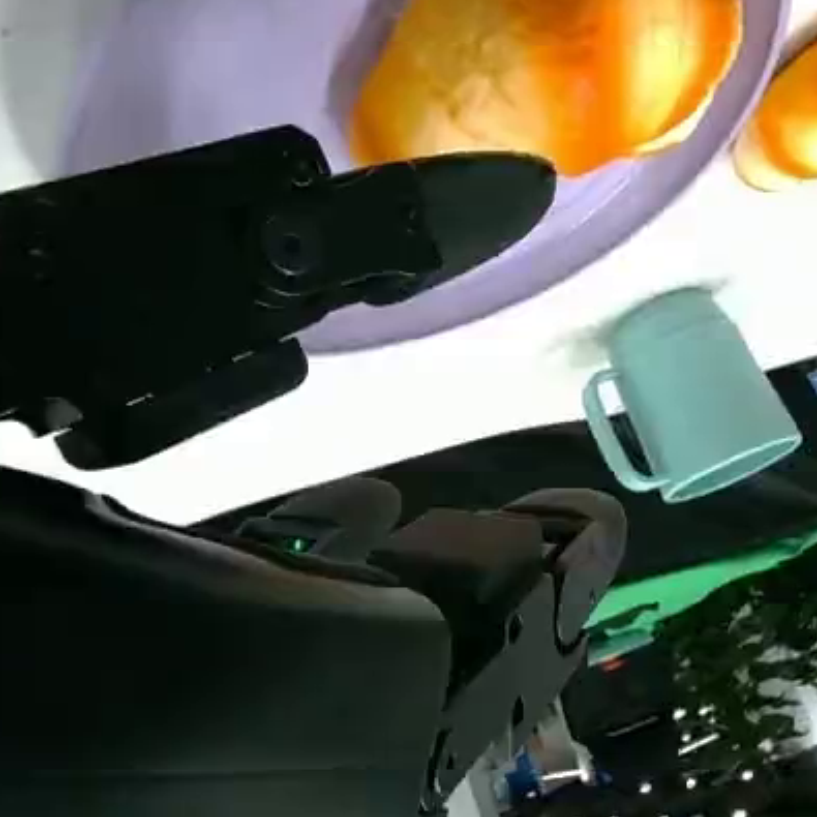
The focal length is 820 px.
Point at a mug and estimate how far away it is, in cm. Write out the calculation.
Location: (710, 420)
Edges: (600, 448), (751, 358)
Span in the image = sqrt((751 - 600)^2 + (448 - 358)^2) = 176 px
Physical span ≈ 9.1 cm
Distance = focal length * physical span / span in the image = 820 * 9.1 / 176 = 42.4 cm
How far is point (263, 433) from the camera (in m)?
0.412
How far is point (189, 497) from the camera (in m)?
0.456
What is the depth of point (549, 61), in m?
0.171
